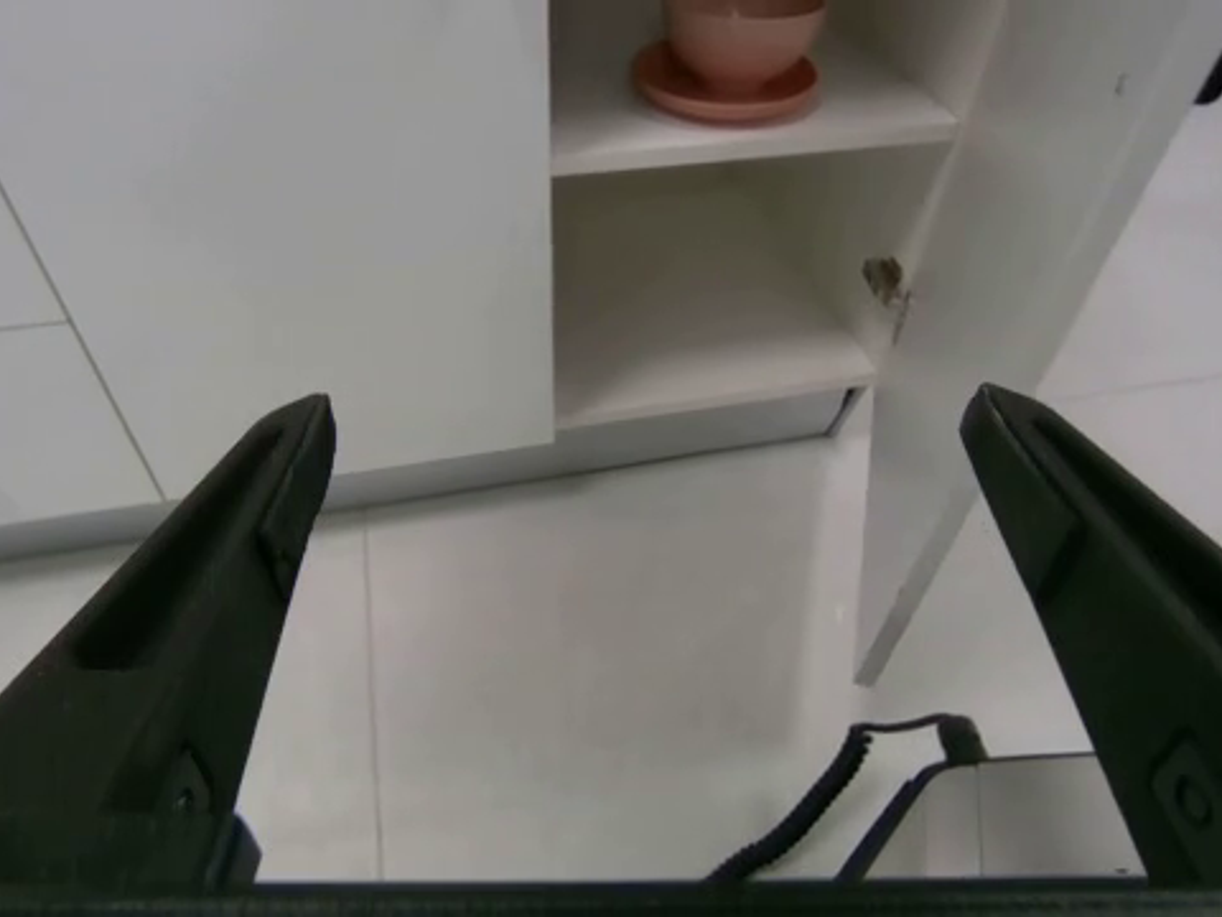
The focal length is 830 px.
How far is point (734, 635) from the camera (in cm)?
81.4
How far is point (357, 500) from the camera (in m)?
0.893
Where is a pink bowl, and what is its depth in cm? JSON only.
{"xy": [742, 39], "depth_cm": 67.7}
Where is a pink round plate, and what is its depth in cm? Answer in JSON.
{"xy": [663, 77], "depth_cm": 71.8}
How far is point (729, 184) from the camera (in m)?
1.119
